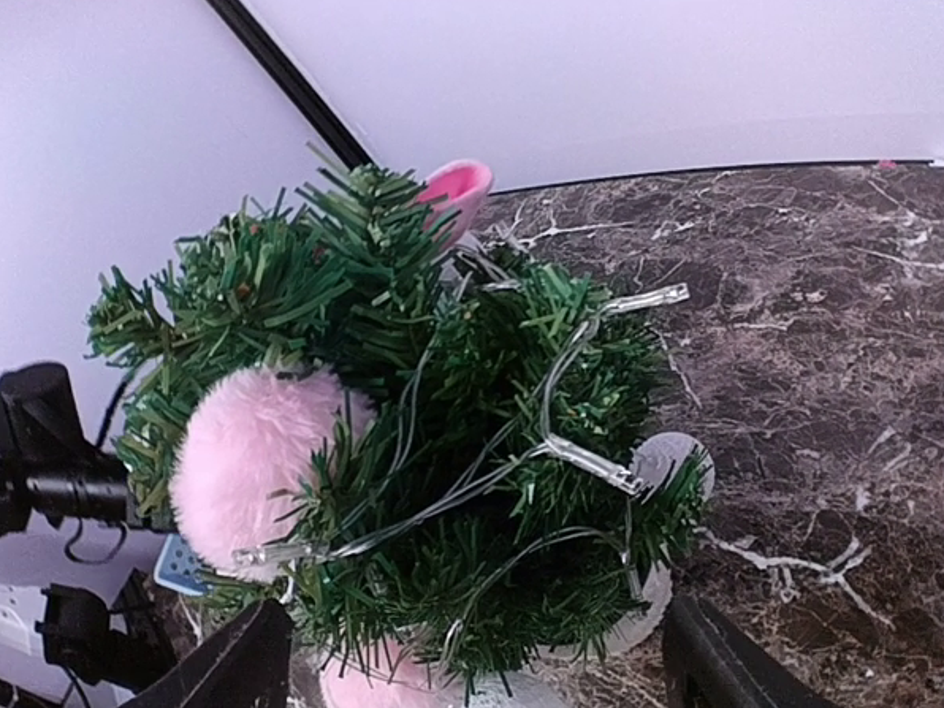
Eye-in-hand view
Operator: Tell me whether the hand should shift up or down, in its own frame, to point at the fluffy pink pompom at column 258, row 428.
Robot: up
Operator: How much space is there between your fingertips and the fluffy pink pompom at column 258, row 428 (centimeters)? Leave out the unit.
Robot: 6.6
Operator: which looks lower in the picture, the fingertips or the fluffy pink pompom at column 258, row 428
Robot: the fingertips
